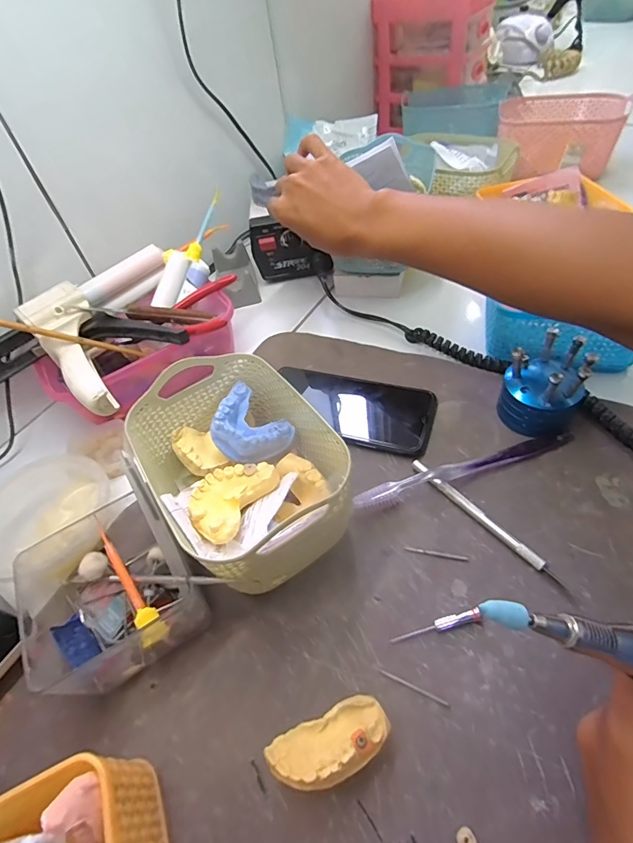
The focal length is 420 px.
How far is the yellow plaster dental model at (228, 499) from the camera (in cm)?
30.3
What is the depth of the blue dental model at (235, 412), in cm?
34.6
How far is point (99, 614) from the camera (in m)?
0.255
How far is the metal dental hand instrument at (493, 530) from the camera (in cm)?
31.3
